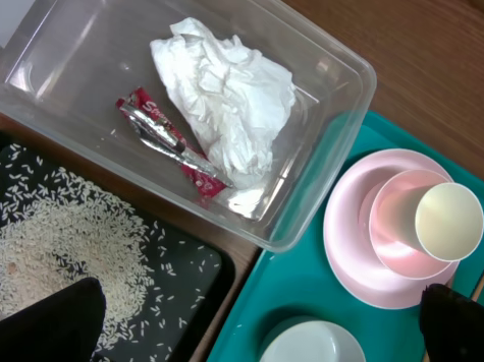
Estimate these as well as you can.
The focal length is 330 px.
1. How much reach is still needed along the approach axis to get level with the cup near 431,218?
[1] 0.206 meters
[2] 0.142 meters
1
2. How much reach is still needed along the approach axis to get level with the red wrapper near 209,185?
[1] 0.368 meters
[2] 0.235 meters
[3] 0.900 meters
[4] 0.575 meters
2
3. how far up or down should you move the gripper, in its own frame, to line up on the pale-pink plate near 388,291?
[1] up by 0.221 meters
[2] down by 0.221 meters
2
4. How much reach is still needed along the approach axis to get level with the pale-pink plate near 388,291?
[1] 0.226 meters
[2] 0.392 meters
1
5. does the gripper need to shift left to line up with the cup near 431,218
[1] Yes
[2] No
2
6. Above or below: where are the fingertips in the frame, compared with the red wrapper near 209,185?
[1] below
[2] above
1
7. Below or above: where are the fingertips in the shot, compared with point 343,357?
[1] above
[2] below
1
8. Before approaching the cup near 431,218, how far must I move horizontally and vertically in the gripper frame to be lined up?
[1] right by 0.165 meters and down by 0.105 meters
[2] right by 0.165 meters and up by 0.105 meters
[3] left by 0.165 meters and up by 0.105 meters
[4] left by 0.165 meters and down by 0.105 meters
1
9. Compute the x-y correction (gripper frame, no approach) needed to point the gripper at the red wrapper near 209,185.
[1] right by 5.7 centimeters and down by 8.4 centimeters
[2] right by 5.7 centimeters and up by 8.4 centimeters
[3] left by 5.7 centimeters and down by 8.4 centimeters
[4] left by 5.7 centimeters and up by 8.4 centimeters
3
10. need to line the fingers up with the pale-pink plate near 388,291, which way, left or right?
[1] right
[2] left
1
